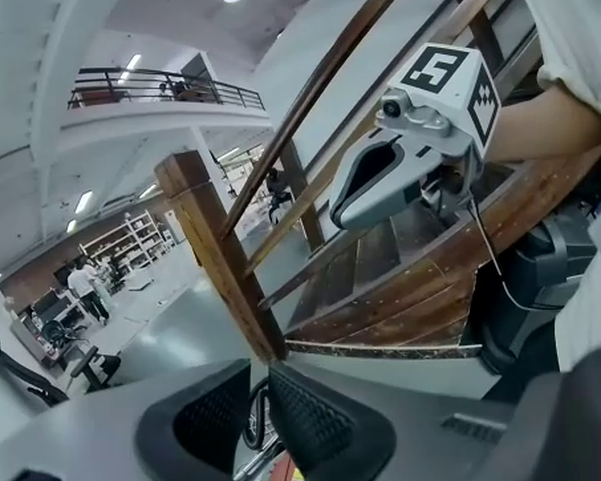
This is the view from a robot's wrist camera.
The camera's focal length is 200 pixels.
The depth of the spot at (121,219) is 4.3 meters.
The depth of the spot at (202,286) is 2.7 meters.
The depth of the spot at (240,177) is 5.2 meters.
